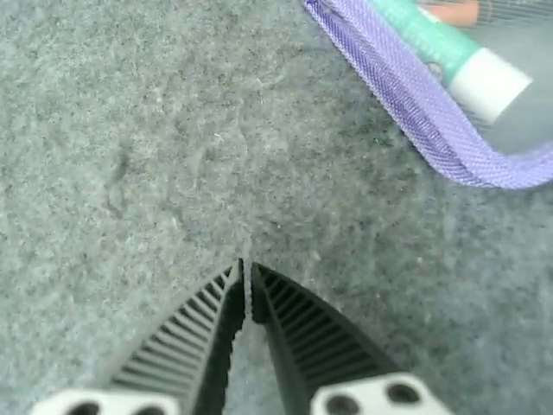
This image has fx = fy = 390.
The distance of the surface at (393, 26) from the surface at (447, 370) is about 0.129 m.
Depth comparison of the surface at (104, 300) and the surface at (389, 369): the farther is the surface at (104, 300).
From the viewpoint of this photo, the surface at (143, 290) is 0.161 m away.
From where the picture was taken, the surface at (63, 196) is about 0.178 m away.
